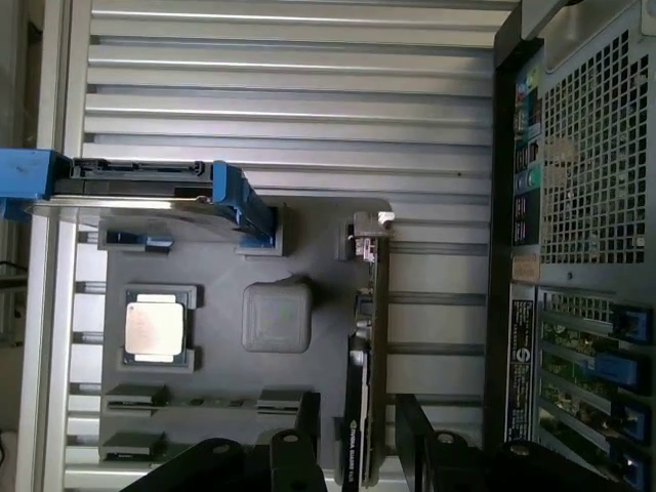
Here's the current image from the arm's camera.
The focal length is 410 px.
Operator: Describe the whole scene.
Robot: A top-down view shows a ribbed silver metal surface with a dark grey fixture holding computer parts, including a square processor chip, an upright card and a drive-like part in a blue frame. An open computer case with a perforated metal panel and blue clips stands on the right. Black gripper fingers reach in from the bottom edge.
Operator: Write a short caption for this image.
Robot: Computer parts in a grey fixture beside an open computer case
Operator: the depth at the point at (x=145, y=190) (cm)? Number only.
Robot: 16.2
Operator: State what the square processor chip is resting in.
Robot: The square processor chip is resting in a raised square holder on the dark grey fixture.
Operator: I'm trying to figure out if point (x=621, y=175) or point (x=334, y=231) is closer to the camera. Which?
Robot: point (x=621, y=175)
